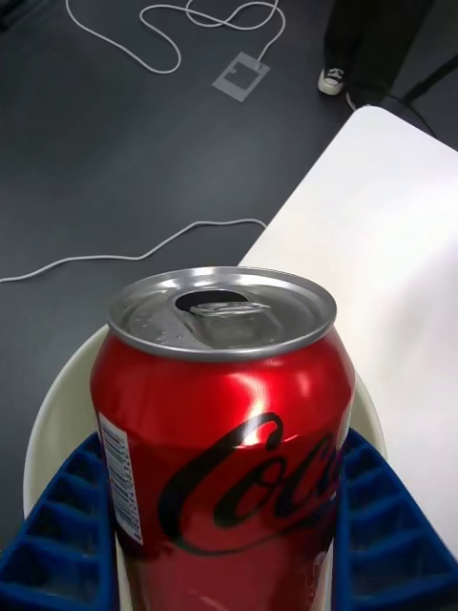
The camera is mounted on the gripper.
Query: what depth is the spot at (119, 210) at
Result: 1.377 metres
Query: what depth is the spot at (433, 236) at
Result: 0.540 metres
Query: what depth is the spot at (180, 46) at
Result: 1.674 metres
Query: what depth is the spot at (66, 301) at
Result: 1.260 metres
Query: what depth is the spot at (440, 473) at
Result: 0.447 metres
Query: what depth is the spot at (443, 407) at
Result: 0.470 metres
